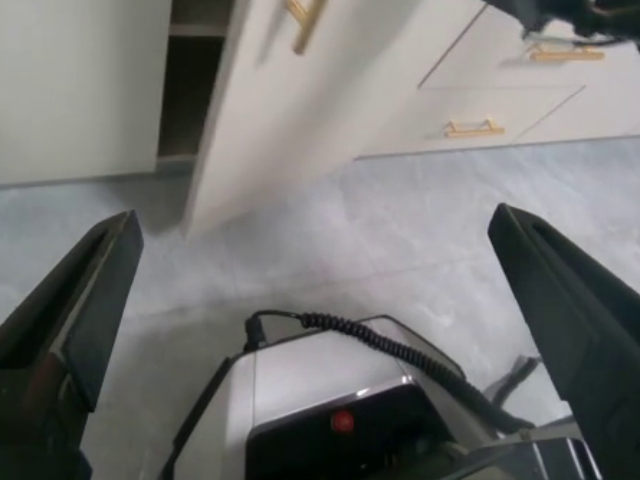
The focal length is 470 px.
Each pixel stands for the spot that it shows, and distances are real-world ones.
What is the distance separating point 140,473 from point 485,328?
2.448 ft

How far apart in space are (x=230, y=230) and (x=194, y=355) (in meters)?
0.250

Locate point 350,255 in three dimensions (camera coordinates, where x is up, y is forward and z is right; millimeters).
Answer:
(-32, 993, 60)

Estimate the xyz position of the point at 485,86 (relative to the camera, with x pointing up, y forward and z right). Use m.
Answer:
(0.261, 0.826, 0.279)

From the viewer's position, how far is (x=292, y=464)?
57.2 centimetres

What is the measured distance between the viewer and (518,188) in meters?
1.252

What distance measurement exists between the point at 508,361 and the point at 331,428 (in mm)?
584

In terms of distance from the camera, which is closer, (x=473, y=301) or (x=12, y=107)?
(x=12, y=107)

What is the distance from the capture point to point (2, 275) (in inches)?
28.62

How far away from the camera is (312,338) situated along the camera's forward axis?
2.093 ft

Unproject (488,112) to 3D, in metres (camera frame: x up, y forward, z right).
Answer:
(0.244, 0.929, 0.320)

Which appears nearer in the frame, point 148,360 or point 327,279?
point 148,360

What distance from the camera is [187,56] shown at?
835 mm

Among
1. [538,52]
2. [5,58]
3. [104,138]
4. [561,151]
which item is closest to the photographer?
[5,58]

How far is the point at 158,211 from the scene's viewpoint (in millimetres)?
865

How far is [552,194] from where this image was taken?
129.1 cm

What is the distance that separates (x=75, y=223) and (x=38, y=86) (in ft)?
1.135

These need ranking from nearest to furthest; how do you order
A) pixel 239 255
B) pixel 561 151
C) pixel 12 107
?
pixel 12 107 → pixel 239 255 → pixel 561 151

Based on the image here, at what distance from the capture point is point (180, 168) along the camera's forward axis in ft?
2.781

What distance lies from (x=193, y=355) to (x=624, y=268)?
1.134 metres

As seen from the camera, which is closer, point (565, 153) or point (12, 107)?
point (12, 107)

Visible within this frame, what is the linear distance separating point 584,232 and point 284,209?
82.7 cm

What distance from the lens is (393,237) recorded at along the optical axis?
1050 millimetres
